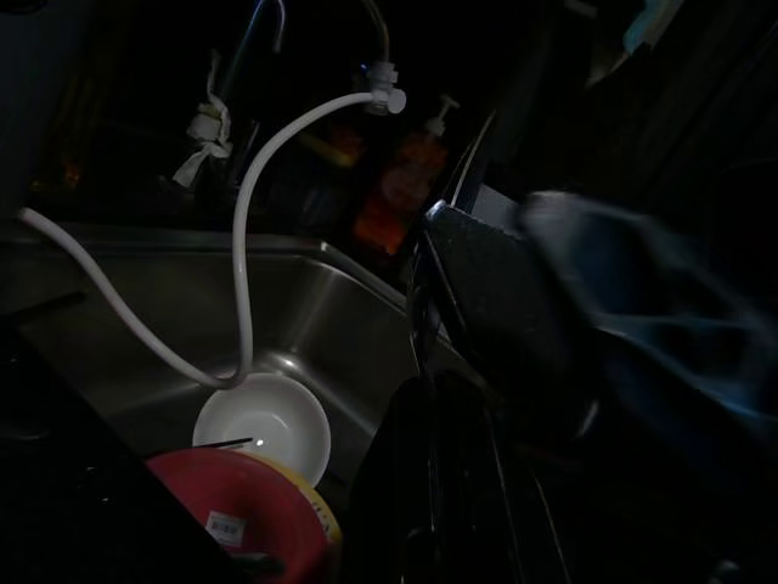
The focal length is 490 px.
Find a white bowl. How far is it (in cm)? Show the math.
Position in the image: (271, 410)
Edge pixels: (208, 400), (329, 441)
Size in pixels = √((329 − 208)² + (441 − 400)²) = 128 px
Real size ≈ 14.4 cm
Distance = focal length × real size / size in pixels = 490 × 14.4 / 128 = 55.1 cm
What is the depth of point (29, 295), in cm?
37.0
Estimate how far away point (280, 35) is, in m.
0.356
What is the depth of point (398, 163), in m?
0.751
